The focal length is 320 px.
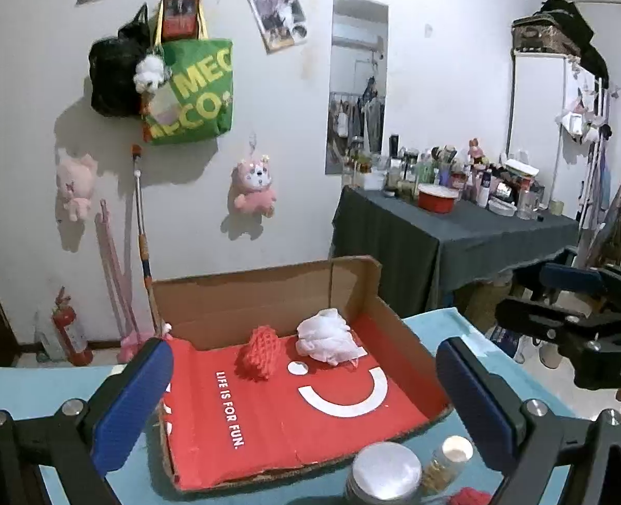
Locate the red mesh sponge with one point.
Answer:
[260,359]

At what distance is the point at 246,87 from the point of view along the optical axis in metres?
1.131

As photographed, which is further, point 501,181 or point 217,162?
point 501,181

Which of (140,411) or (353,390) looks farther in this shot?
(353,390)

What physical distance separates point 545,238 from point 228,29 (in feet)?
5.273

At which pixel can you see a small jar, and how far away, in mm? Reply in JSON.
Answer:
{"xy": [446, 457], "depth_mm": 249}

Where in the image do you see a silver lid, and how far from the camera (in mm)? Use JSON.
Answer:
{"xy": [384, 473], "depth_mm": 198}

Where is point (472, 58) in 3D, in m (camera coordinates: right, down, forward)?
(0.939, -1.103, 1.405)

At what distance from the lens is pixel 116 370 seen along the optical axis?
0.414m

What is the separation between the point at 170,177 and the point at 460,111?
1.530 metres

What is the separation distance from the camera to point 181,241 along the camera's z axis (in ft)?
4.242

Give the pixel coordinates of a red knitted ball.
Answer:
(468, 502)

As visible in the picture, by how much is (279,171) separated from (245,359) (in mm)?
1031

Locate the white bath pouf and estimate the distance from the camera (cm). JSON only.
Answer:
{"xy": [327, 342], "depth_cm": 45.3}

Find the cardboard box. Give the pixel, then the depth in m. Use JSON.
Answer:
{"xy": [371, 299], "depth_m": 0.536}

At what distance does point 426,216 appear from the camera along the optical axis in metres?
1.106

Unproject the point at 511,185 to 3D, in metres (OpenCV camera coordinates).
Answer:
(1.036, -0.341, 1.376)

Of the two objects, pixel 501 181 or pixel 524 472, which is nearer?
pixel 524 472

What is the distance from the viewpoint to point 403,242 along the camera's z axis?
1.060m

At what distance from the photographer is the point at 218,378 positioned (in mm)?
431

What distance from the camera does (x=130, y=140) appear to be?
3.436 ft

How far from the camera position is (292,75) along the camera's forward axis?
117.0 cm

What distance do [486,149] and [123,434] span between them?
82.80 inches
